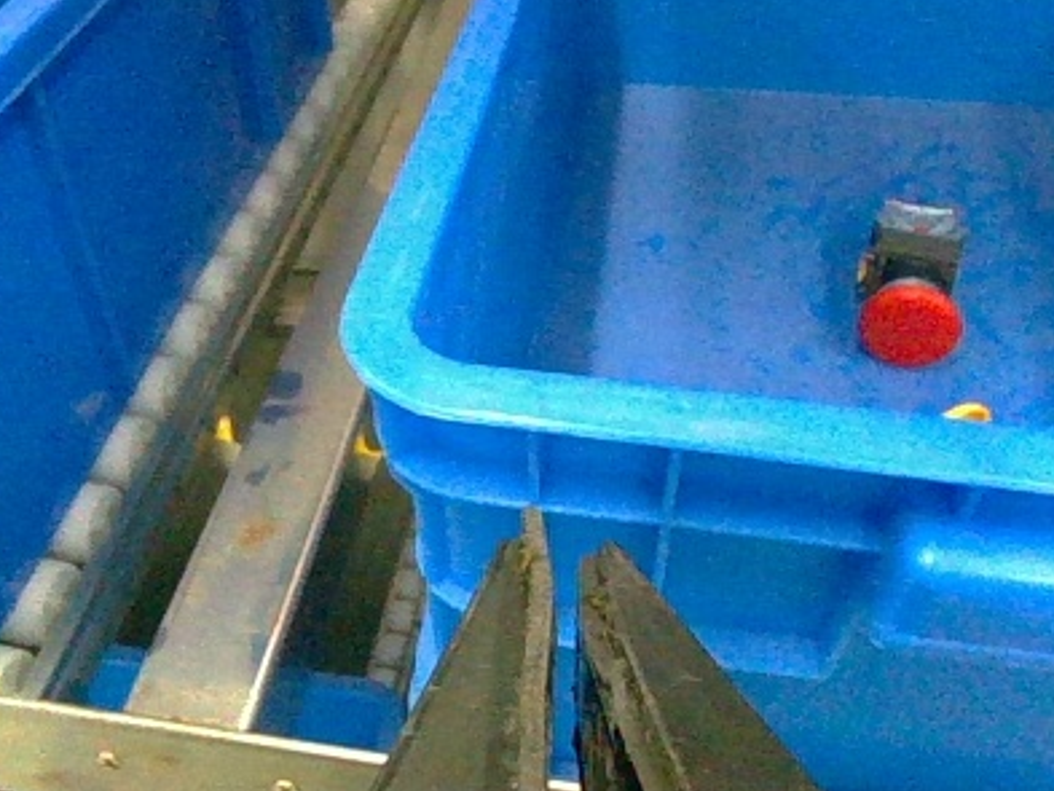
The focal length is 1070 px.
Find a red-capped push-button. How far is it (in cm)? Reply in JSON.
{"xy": [913, 290], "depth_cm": 43.3}
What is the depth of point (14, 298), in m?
0.335
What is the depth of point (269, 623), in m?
0.335
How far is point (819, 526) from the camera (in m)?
0.193
